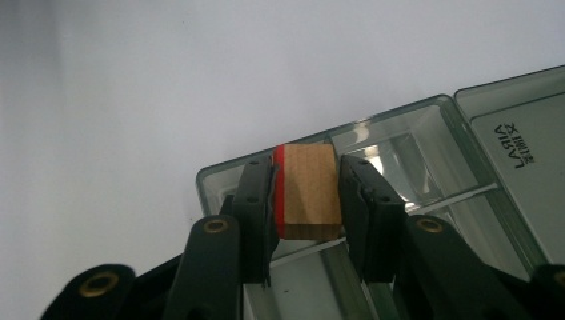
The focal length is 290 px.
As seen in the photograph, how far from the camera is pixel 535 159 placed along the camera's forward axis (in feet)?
0.528

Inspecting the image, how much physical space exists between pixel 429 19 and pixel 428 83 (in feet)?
0.177

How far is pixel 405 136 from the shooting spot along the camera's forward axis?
179 mm

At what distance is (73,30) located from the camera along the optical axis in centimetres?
20.7

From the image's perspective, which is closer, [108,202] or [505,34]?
[108,202]

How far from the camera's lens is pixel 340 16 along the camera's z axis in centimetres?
20.9

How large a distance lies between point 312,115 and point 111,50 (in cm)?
14.8

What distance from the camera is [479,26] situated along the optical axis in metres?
0.207

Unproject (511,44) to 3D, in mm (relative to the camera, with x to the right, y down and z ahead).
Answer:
(161, -81, 202)

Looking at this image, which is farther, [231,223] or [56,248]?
[56,248]

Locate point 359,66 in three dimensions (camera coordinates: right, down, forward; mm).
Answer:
(53, -64, 197)

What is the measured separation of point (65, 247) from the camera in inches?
6.39

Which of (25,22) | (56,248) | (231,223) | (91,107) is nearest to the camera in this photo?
(231,223)

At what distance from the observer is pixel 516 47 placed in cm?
20.1

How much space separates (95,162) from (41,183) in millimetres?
33

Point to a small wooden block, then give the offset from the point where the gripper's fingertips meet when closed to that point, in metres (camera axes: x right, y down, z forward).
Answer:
[307,192], offset (-0.001, 0.003, -0.025)

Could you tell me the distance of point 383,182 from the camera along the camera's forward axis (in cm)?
7.9

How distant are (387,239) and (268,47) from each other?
16.8 centimetres
